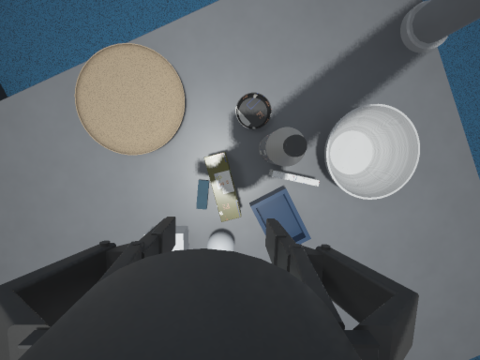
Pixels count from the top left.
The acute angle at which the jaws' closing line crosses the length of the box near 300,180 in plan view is 10°.
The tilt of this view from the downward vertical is 7°.
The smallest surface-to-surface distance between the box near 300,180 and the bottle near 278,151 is 1.2 cm.
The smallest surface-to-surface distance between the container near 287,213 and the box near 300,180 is 1.7 cm.
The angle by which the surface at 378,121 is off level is 64°.
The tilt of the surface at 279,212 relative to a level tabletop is 0°.
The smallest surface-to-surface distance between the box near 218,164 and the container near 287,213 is 2.1 cm.
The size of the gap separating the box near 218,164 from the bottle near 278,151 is 6.7 cm.
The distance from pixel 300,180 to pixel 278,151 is 13.6 cm.
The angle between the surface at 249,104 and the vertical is 89°.
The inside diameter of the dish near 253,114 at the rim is 6.9 cm.
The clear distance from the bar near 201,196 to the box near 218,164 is 1.0 cm.
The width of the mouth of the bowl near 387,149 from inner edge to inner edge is 16.1 cm.
